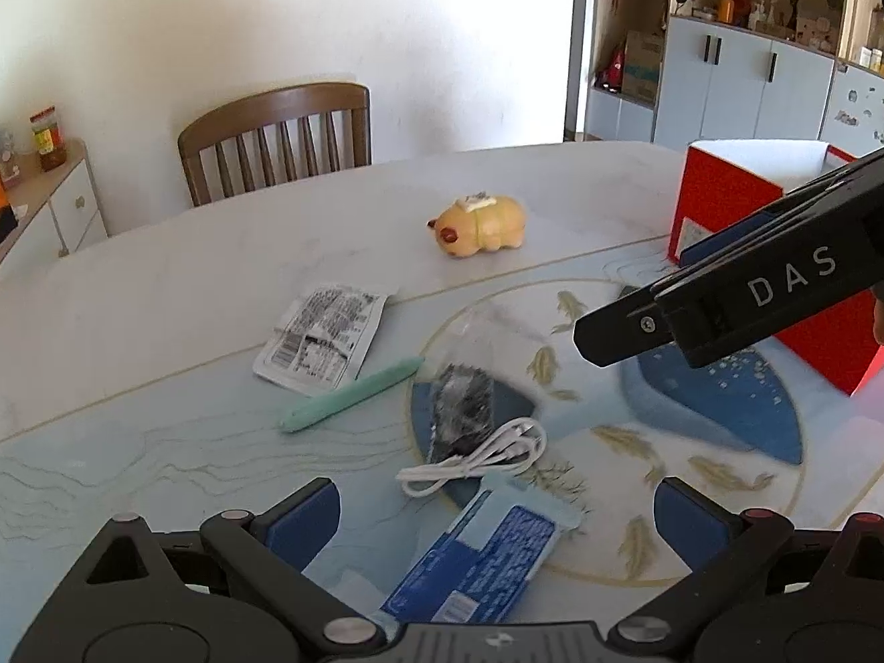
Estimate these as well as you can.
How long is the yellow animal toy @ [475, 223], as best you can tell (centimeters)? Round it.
Maybe 7 centimeters.
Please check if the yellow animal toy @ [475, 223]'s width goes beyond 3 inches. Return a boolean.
false
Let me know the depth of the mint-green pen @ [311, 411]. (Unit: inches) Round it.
It's 10 inches away.
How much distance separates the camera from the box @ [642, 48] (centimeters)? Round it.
230 centimeters.
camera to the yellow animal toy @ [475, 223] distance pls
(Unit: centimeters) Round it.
Close to 38 centimeters.
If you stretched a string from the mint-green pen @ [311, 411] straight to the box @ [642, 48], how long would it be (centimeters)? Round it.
Approximately 284 centimeters.
